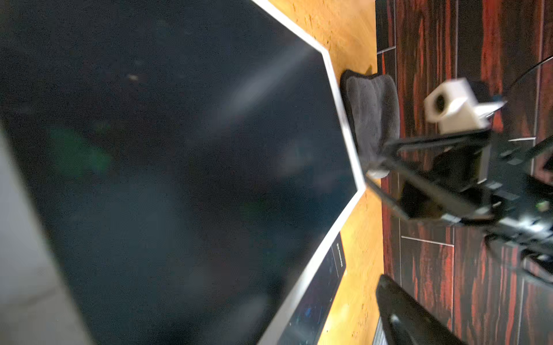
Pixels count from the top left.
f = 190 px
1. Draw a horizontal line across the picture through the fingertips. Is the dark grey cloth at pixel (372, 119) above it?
Yes
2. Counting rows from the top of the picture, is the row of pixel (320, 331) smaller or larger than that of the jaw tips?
Larger
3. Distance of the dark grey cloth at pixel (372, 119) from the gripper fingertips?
About 29.3 centimetres
